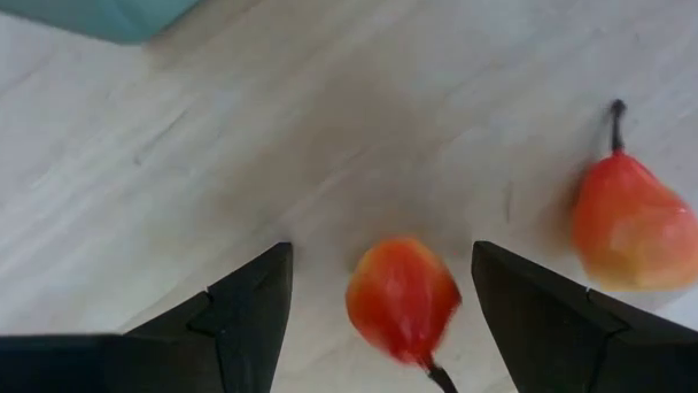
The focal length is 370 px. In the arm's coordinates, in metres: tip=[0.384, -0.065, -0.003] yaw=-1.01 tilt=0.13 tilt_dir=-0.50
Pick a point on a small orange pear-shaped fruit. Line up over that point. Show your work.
Small orange pear-shaped fruit: at (637, 231)
Going straight down, the gripper lands at: (380, 255)
Offset right in the image ≈ 0.062 m
Offset up in the image ≈ 0.012 m
Image right, in the arm's axes = (cos(yaw), sin(yaw)) = (cos(-1.01), sin(-1.01)) = (0.532, -0.847)
Image up, in the arm's axes = (-sin(yaw), cos(yaw)) = (0.847, 0.532)
Move = offset right × image right + offset up × image up = 0.062 × (0.532, -0.847) + 0.012 × (0.847, 0.532) = (0.043, -0.046) m
Target = tip + move = (0.384, -0.065) + (0.043, -0.046) = (0.427, -0.111) m
Length of the move = √(0.043² + (-0.046)²) = 0.063 m
Already lined up (within 0.02 m)? 0.063 ≥ 0.02, so no
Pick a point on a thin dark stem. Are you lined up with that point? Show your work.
Thin dark stem: at (617, 110)
Going straight down, the gripper lands at: (380, 255)
Offset right in the image ≈ 0.069 m
Offset up in the image ≈ 0.040 m
Image right, in the arm's axes = (cos(yaw), sin(yaw)) = (cos(-1.01), sin(-1.01)) = (0.532, -0.847)
Image up, in the arm's axes = (-sin(yaw), cos(yaw)) = (0.847, 0.532)
Move = offset right × image right + offset up × image up = 0.069 × (0.532, -0.847) + 0.040 × (0.847, 0.532) = (0.071, -0.037) m
Target = tip + move = (0.384, -0.065) + (0.071, -0.037) = (0.455, -0.102) m
Length of the move = √(0.071² + (-0.037)²) = 0.080 m
Lined up (within 0.02 m)? 0.080 ≥ 0.02, so no
